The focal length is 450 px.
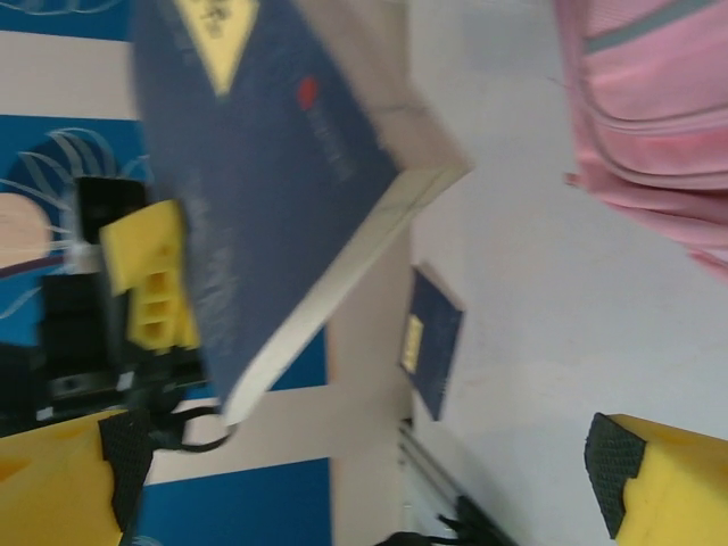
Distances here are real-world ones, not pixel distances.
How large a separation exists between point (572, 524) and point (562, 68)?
1.266 ft

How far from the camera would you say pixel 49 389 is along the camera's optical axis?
197 millimetres

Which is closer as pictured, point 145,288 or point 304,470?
point 145,288

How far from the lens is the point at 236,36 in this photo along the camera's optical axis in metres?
0.125

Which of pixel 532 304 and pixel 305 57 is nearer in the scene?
pixel 305 57

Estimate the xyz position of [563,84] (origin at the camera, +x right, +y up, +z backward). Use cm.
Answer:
(16.7, 15.6, -36.6)

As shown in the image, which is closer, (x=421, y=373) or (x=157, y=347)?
(x=157, y=347)

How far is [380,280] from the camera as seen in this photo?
73.3 centimetres

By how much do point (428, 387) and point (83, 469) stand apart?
0.601 metres

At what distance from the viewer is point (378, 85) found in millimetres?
86

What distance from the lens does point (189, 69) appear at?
0.513ft

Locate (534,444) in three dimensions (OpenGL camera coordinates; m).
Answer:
(0.165, -0.164, -0.426)

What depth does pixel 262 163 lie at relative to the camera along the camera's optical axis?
0.383ft

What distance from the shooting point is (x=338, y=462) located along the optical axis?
74.6 cm

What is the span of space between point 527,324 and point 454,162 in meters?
0.383

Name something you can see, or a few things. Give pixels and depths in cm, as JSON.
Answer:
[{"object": "navy book", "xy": [262, 205], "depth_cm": 11.8}]

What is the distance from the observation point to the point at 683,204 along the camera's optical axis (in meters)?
0.207

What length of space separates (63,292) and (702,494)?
0.246 meters
